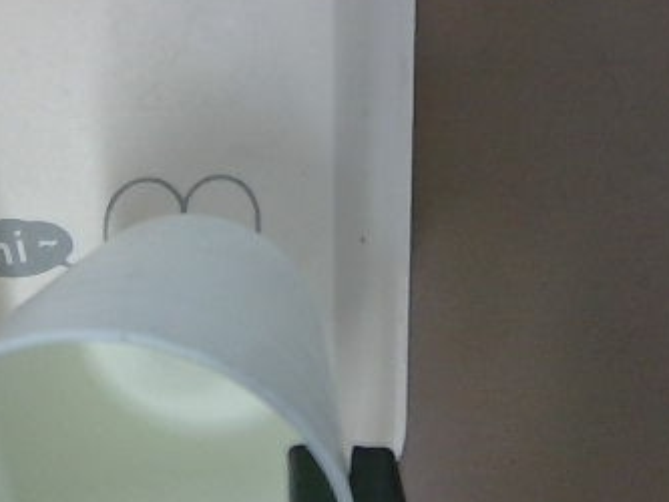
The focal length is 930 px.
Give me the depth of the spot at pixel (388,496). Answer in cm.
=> Close to 14.3 cm.
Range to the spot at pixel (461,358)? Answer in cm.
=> Maybe 27.0 cm.
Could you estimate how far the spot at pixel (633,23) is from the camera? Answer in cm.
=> 24.7 cm or so.
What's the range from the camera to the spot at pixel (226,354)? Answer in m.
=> It's roughly 0.142 m from the lens.
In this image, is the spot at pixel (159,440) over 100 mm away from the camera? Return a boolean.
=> True
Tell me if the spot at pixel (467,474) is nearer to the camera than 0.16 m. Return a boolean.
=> False
